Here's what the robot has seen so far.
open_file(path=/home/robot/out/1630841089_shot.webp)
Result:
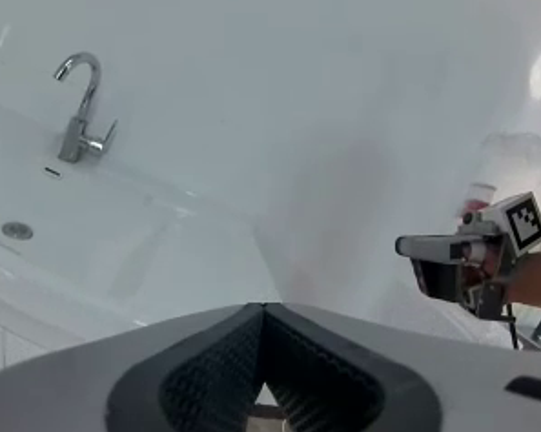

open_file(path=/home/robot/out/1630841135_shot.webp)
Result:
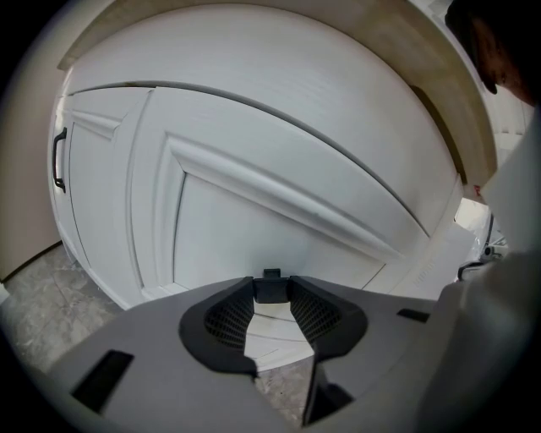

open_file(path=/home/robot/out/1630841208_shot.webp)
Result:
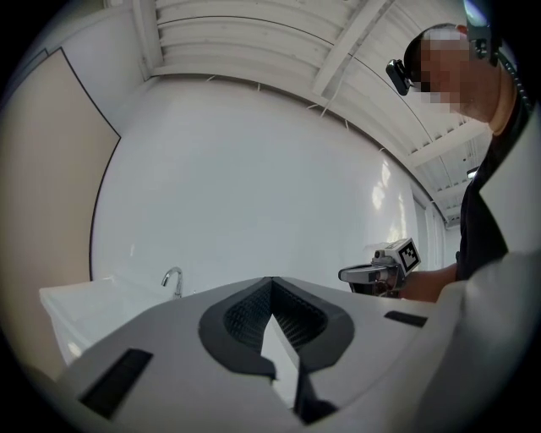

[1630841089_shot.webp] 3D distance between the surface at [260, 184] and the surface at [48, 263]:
55 centimeters
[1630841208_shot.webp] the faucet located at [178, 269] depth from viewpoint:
57 centimeters
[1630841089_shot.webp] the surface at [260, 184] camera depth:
75 centimeters
